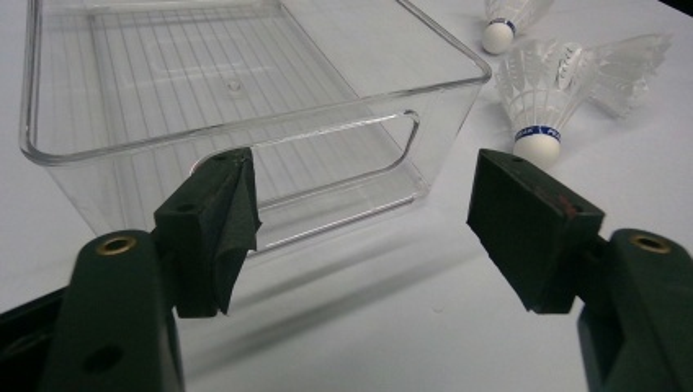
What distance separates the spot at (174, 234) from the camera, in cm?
Approximately 7.6cm.
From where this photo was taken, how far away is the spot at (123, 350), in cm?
The spot at (123, 350) sits about 5.0cm away.
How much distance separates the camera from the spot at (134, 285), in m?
Roughly 0.062m.
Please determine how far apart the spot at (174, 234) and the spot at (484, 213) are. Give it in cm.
Around 8.3cm.
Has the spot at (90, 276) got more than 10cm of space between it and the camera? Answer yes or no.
No
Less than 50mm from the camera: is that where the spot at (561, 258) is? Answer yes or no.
No
